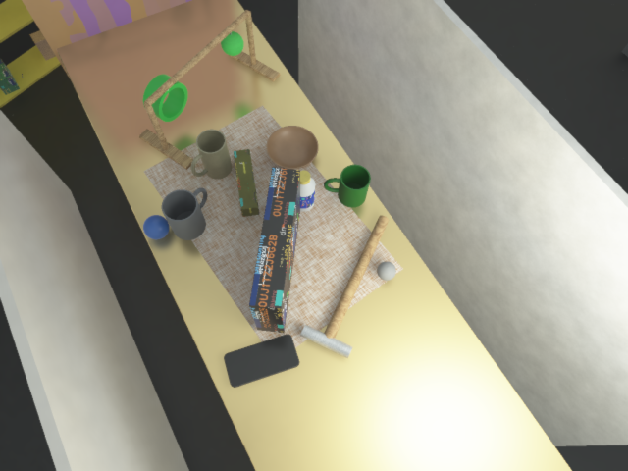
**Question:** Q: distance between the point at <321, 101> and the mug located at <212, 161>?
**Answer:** 92.2 cm.

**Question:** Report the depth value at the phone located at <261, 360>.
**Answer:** 99.3 cm.

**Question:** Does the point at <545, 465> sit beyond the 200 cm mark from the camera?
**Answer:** No.

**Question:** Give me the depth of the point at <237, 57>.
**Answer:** 132.9 cm.

